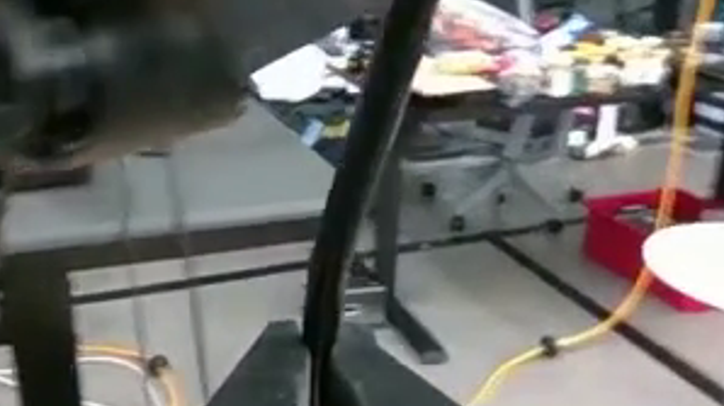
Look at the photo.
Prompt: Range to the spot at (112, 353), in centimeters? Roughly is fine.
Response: 227cm

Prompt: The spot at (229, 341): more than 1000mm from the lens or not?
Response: yes

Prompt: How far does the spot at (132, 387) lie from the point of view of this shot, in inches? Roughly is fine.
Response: 84in

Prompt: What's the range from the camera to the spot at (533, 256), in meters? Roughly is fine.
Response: 3.10m

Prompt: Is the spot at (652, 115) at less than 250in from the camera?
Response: yes

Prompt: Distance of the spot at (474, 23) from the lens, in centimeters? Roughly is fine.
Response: 241cm

